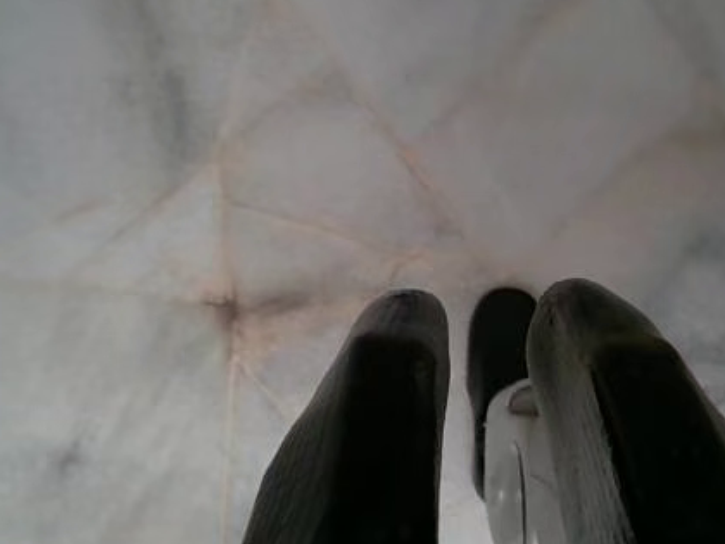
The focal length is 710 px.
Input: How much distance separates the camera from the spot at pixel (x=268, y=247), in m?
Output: 0.684 m
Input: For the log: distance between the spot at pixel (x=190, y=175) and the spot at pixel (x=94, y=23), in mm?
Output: 178 mm
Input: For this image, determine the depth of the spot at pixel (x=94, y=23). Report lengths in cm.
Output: 71.3 cm
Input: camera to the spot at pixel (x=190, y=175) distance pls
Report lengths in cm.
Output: 69.7 cm
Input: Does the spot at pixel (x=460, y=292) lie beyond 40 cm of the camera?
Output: yes
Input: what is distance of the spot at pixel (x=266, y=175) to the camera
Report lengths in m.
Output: 0.684 m
